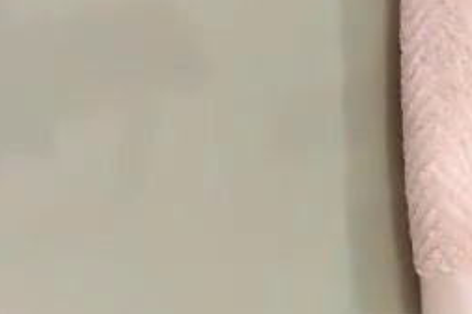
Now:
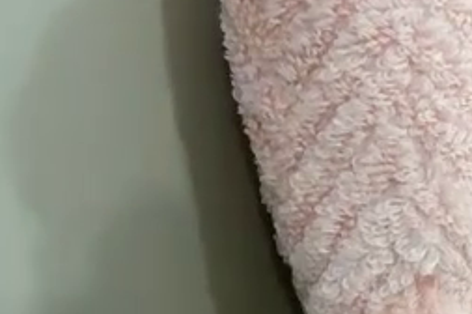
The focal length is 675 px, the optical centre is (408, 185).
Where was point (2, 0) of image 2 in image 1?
out of view
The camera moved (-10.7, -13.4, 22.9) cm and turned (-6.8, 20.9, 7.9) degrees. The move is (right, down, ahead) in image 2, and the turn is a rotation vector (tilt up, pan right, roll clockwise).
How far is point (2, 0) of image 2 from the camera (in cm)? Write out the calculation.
In image 1: out of view, so can't triangulate
Depth ≈ 9.1 cm
